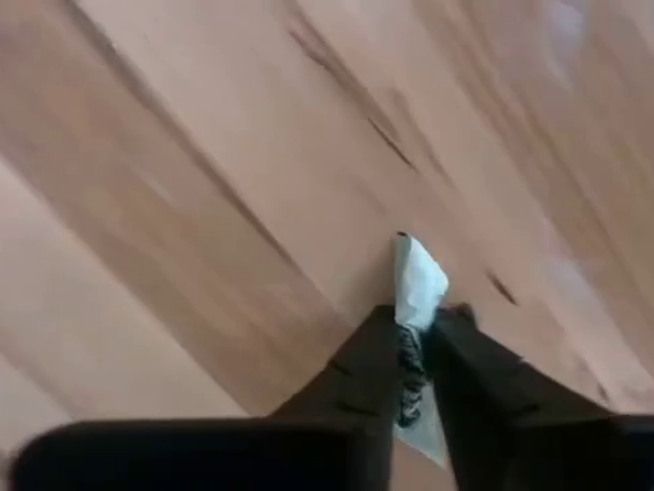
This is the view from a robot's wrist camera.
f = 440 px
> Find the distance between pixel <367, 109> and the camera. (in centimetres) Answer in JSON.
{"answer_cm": 9.5}
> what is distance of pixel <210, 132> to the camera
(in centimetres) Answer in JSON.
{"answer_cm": 10.7}
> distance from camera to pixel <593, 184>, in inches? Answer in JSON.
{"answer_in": 3.5}
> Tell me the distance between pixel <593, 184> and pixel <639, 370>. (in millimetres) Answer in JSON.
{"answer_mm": 49}
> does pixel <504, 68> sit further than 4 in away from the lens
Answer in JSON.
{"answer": false}
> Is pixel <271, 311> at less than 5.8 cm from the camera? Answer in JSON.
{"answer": false}
